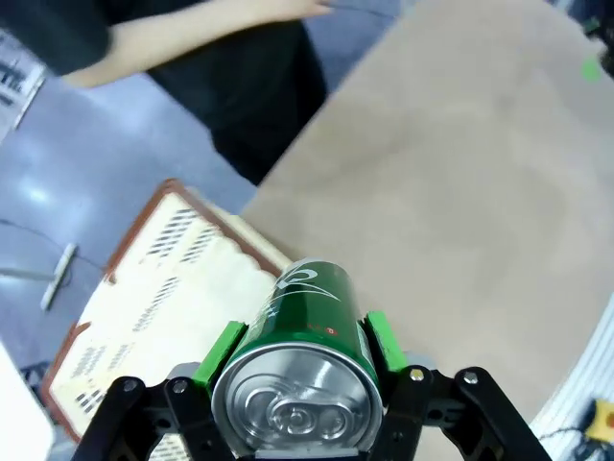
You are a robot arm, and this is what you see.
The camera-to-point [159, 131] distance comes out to 67.6 inches.
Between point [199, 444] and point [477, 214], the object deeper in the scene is point [477, 214].
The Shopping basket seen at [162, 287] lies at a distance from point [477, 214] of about 19.5 inches.
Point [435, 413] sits 3.8 inches from the camera.
